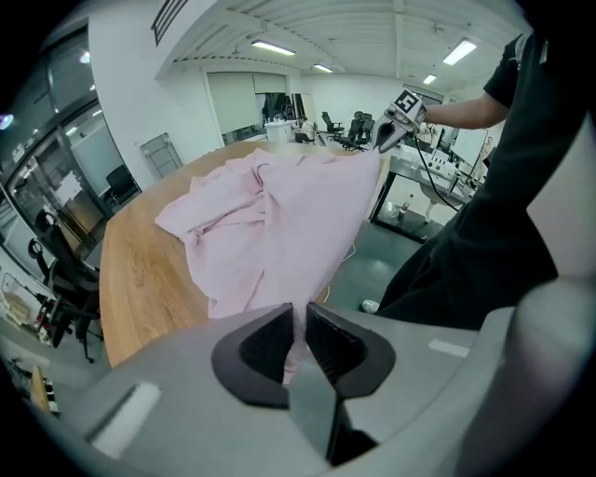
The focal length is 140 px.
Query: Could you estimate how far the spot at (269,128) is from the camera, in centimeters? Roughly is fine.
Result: approx. 362 centimeters
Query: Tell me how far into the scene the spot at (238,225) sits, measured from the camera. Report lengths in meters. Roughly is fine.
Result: approx. 0.27 meters
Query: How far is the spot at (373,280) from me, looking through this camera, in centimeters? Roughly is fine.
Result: approx. 94 centimeters
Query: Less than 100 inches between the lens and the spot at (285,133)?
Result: no
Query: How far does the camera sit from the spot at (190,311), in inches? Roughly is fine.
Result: approx. 7 inches
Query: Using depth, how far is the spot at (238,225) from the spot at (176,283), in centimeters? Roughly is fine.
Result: approx. 16 centimeters
